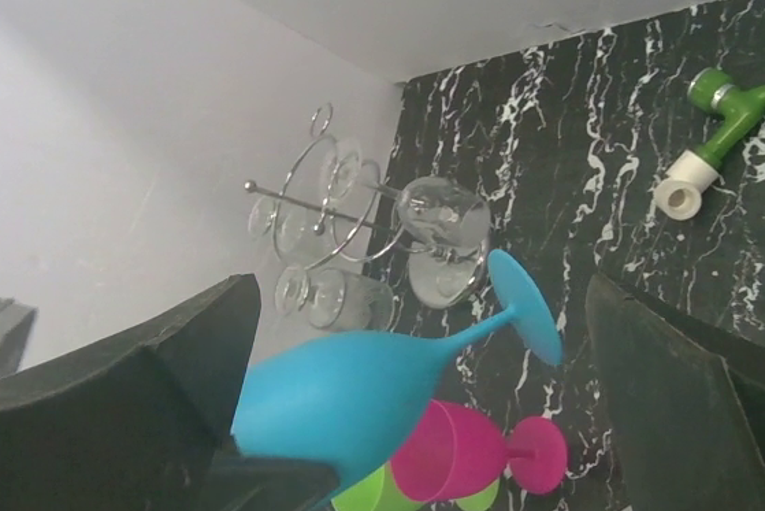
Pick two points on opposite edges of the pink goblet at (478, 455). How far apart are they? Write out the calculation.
Actual size: about 6.4 cm
Edge pixels: (478, 411), (478, 491)
Size in pixels = 491 - 411 = 80 px
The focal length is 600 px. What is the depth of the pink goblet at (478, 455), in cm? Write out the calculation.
Depth = focal length * actual size / size in pixels = 600 * 6.4 / 80 = 48.0 cm
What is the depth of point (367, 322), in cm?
63.1
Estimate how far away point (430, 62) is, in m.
0.919
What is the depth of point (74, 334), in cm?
73.0
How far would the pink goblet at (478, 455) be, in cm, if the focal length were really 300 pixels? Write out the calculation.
Depth = focal length * actual size / size in pixels = 300 * 6.4 / 80 = 24.0 cm
